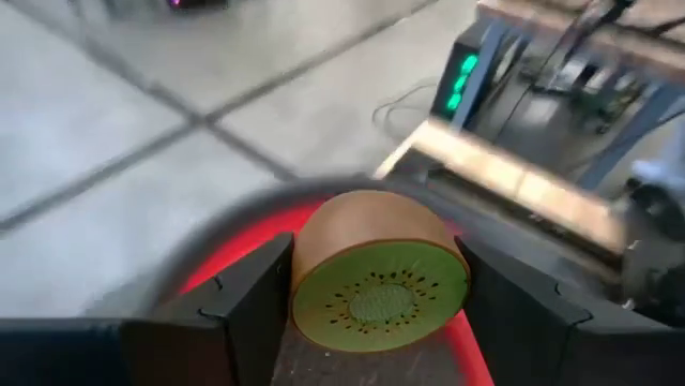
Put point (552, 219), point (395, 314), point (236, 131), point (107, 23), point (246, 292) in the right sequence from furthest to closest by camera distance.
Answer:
1. point (107, 23)
2. point (236, 131)
3. point (552, 219)
4. point (395, 314)
5. point (246, 292)

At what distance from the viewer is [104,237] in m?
1.32

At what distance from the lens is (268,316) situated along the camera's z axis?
0.08 meters

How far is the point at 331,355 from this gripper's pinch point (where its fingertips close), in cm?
13.2

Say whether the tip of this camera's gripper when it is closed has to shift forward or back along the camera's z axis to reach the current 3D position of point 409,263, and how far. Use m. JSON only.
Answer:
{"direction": "back", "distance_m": 0.027}

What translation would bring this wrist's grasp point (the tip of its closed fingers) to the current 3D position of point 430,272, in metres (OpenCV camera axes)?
(0.011, 0.000, -0.024)

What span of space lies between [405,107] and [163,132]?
141.7 cm

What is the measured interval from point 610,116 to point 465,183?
7.353ft

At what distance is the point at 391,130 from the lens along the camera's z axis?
6.689 ft

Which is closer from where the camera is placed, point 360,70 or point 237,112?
point 237,112

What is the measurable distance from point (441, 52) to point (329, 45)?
959 mm

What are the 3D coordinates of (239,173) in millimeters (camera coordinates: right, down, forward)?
(-502, -108, 1649)

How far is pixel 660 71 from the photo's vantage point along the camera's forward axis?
104.1cm

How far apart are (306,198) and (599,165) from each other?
1415 mm

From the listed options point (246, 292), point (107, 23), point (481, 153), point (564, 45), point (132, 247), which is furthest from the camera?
point (107, 23)

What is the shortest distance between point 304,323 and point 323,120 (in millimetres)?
1990

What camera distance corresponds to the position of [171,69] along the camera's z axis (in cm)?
219.0

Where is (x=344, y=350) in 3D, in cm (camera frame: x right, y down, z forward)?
(0.0, 4.5, 10.1)

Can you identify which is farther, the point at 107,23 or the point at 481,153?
the point at 107,23

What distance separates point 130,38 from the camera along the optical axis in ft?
7.85

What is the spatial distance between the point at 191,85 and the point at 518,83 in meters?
2.15

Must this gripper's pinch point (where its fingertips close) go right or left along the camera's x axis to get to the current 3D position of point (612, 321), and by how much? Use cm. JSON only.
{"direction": "right", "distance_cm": 3.5}

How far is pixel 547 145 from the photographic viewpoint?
6.528ft

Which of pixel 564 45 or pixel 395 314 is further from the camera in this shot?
pixel 564 45

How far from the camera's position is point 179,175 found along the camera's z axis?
1586 mm

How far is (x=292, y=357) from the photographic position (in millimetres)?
209

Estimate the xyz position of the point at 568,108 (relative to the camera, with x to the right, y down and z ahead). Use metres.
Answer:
(1.476, -0.573, 2.261)
